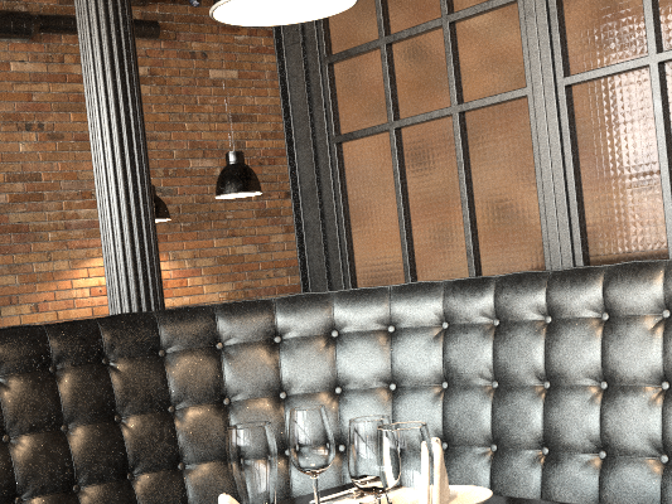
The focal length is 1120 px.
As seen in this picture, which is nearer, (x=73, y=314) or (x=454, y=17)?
(x=454, y=17)

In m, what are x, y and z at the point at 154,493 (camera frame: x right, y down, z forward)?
(-0.53, 0.71, 3.24)

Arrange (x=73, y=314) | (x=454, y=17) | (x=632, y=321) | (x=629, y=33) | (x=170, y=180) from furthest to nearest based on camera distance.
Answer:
(x=170, y=180) > (x=73, y=314) > (x=454, y=17) > (x=629, y=33) > (x=632, y=321)

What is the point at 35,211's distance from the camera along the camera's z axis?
26.2ft

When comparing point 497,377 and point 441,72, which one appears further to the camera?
point 441,72

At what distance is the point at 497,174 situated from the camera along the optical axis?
3.70 metres

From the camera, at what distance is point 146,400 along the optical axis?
3306 mm

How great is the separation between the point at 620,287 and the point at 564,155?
0.76 m

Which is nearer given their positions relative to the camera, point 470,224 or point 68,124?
point 470,224

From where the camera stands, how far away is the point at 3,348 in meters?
3.09

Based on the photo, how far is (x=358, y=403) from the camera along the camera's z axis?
334 centimetres

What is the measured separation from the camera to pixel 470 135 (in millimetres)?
3774

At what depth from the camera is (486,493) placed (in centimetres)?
231

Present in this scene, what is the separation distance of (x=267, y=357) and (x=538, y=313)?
2.85 ft

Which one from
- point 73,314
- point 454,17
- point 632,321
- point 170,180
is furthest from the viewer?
point 170,180

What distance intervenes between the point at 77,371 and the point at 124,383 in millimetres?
149

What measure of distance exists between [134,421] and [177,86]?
5.94 meters

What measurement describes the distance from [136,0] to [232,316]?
5.61 m

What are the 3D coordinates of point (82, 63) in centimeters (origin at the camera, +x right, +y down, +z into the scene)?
(-90, -66, 395)

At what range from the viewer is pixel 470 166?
12.4 feet

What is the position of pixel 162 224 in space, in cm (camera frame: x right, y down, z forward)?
(-135, -21, 867)

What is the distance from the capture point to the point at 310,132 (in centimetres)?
433

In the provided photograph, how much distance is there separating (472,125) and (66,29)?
5.03 m
